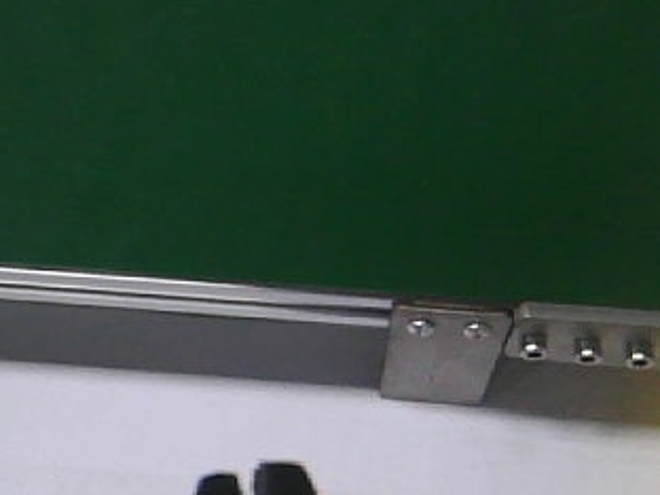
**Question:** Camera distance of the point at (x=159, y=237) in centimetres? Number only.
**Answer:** 30.1

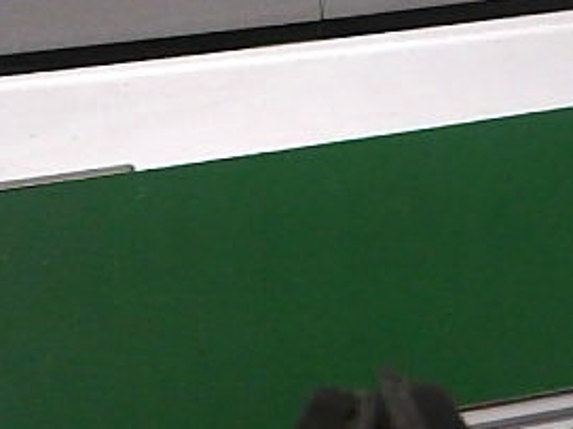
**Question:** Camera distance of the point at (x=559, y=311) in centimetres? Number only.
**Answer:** 37.3

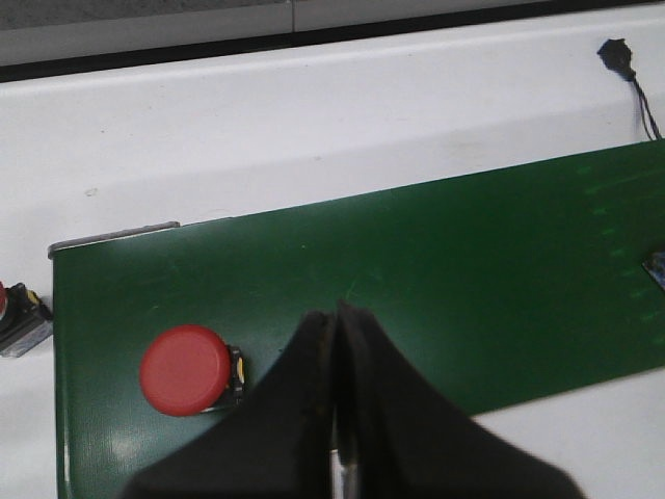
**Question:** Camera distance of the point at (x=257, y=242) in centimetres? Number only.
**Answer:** 32.0

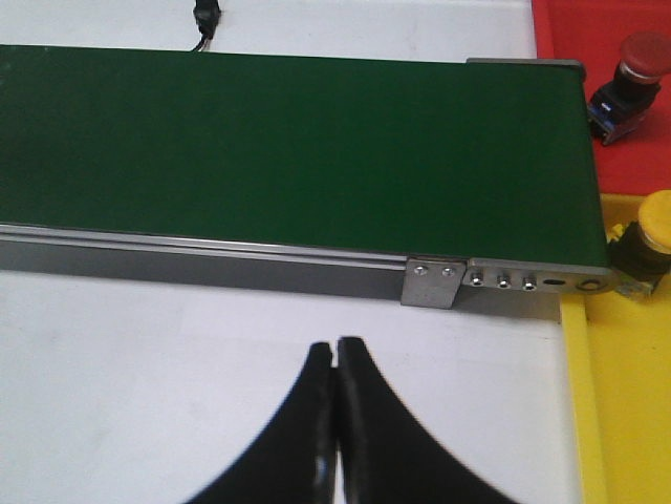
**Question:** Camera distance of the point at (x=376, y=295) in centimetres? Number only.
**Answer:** 34.8

